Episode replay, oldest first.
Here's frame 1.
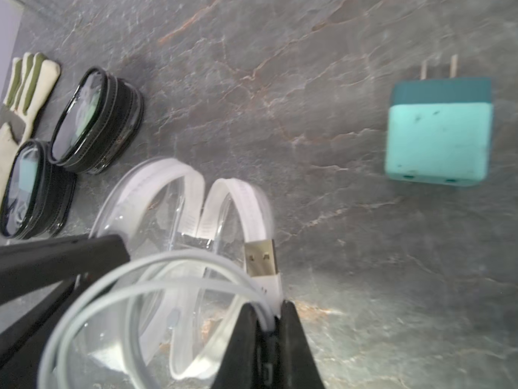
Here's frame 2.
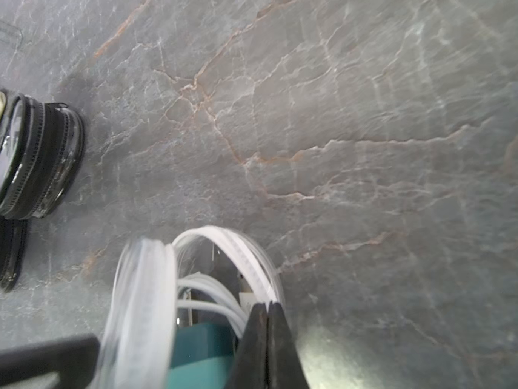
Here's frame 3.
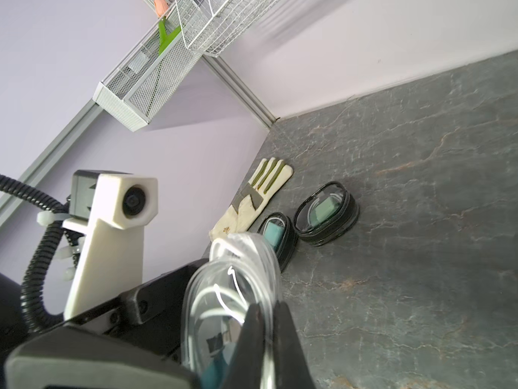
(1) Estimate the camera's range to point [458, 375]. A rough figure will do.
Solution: 23 centimetres.
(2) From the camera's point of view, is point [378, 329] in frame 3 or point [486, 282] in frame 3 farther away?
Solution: Point [378, 329] in frame 3.
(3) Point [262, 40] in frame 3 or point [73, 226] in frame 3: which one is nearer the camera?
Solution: Point [73, 226] in frame 3.
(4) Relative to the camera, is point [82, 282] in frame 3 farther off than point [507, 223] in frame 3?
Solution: No.
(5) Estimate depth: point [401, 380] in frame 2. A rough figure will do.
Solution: 10 centimetres.
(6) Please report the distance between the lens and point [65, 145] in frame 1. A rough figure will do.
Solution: 25 centimetres.
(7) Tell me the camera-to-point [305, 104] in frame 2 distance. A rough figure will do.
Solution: 12 centimetres.
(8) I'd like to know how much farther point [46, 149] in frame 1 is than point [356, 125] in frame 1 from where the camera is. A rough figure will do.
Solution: 11 centimetres.
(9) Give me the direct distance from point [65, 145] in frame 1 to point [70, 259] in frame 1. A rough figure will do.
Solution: 21 centimetres.
